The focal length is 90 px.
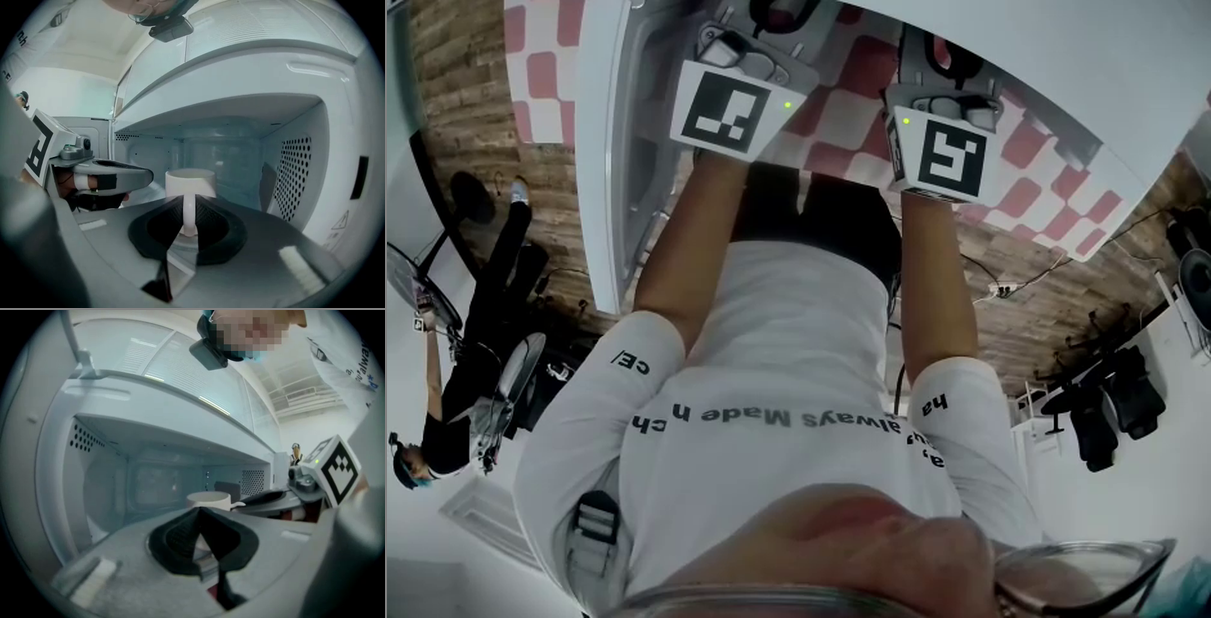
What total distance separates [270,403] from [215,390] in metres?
2.976

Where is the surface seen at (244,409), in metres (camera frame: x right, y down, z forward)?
(0.654, -0.703, 0.981)

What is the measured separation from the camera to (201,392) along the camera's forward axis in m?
0.627

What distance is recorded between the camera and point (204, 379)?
66.0 centimetres

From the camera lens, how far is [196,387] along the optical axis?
0.607 meters

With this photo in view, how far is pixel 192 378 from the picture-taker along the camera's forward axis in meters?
0.587

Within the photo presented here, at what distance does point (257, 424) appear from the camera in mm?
1162

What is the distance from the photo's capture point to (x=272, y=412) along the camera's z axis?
2137 millimetres

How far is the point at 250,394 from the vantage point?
1.199m

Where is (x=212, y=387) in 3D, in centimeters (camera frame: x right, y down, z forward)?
(17.7, -71.1, 70.1)

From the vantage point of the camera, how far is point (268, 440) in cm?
143.0

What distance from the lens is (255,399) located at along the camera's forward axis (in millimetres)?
1294

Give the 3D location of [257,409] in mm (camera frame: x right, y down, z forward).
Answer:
(1132, -943, 1277)
